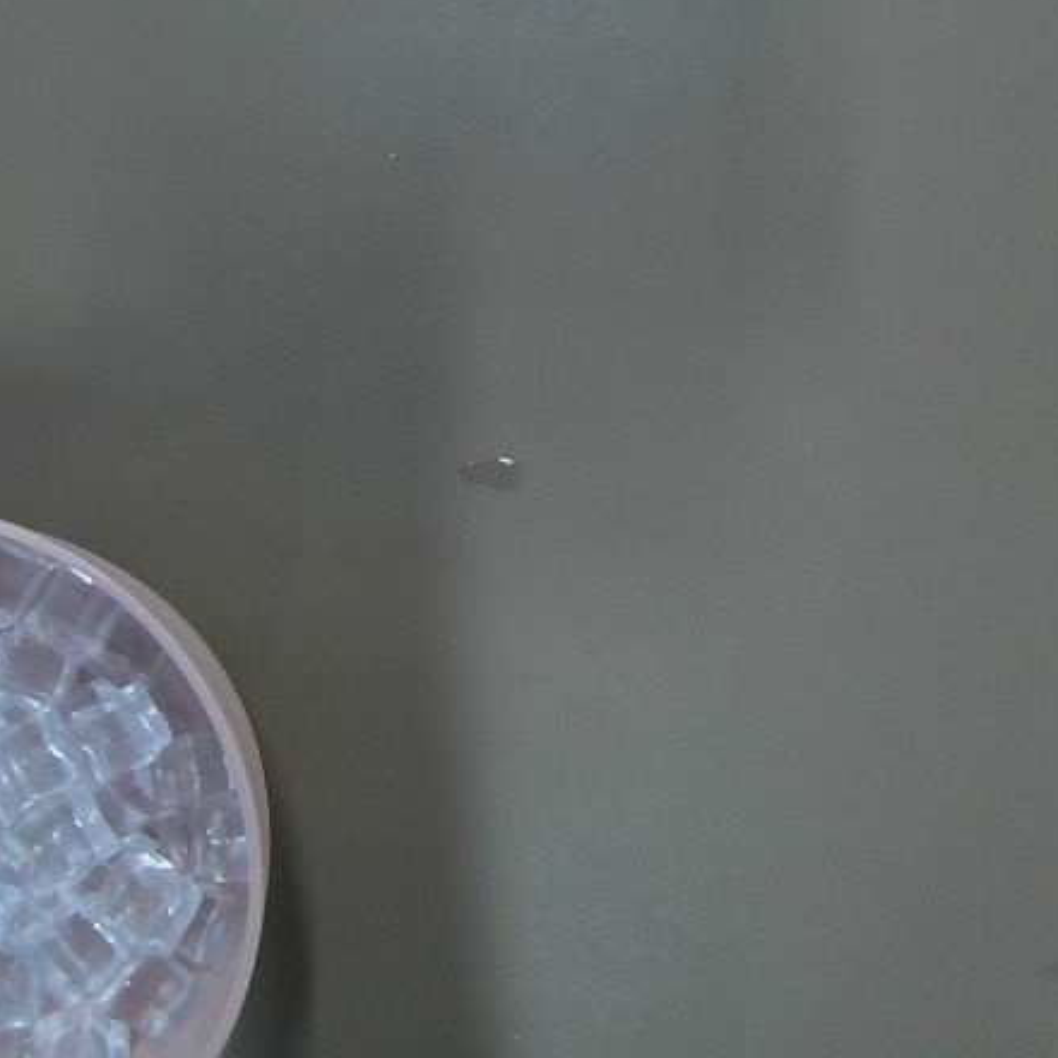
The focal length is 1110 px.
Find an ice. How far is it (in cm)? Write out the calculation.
Location: (123, 732)
Edges: (99, 684), (137, 765)
Size in the image = √((137 - 99)² + (765 - 684)²) = 89 px
True size ≈ 2.7 cm
Depth = focal length · true size / size in the image = 1110 · 2.7 / 89 = 33.7 cm
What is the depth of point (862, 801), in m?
0.382
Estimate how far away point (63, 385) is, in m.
0.395
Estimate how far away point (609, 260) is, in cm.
38.3
